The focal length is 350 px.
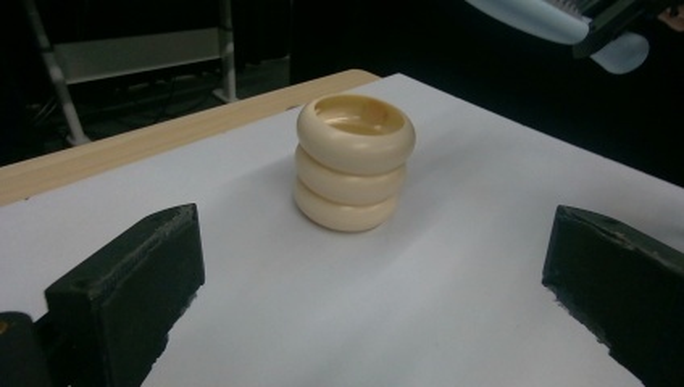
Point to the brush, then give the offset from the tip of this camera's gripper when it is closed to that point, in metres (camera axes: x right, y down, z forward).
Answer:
[557, 20], offset (0.126, -0.117, 0.106)

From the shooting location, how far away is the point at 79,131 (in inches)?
55.01

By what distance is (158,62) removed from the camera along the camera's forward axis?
154.2 cm

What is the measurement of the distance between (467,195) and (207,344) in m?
0.303

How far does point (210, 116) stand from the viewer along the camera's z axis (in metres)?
0.496

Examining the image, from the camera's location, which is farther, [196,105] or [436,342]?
[196,105]

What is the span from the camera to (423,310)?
273mm

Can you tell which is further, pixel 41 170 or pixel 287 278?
pixel 41 170

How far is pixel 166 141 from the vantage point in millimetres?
437

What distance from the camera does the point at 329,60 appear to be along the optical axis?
154.8 cm

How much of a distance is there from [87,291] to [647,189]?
608 millimetres

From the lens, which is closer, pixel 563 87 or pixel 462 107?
pixel 462 107

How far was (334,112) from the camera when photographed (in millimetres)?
338

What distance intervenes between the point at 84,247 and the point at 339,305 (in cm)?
20.5

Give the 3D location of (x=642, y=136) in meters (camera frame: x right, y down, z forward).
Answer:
(0.651, -0.124, 0.751)

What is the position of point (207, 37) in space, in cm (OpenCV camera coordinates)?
(-63.9, -74.0, 165.2)

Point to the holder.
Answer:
[355, 162]

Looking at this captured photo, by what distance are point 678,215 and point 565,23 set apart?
1.213 ft

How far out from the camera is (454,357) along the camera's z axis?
0.811ft
